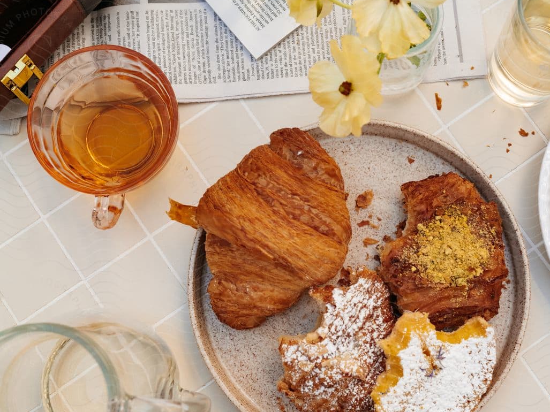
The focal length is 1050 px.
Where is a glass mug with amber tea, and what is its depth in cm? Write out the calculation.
Location: (102, 124)
Opposite edges: (102, 228), (104, 47)
Apparent size = sqrt((104 - 102)^2 + (228 - 47)^2) = 181 px
True size ≈ 13.0 cm
Depth = focal length * true size / apparent size = 1050 * 13.0 / 181 = 75.4 cm
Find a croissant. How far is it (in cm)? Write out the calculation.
Location: (271, 227)
Opposite edges: (227, 323), (311, 137)
Apparent size = sqrt((311 - 227)^2 + (323 - 137)^2) = 204 px
True size ≈ 13.9 cm
Depth = focal length * true size / apparent size = 1050 * 13.9 / 204 = 71.5 cm
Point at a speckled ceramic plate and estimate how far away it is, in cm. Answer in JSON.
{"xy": [261, 345], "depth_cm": 75.1}
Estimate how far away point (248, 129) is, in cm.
77.5
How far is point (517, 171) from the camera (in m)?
0.777
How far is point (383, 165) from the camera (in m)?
0.761
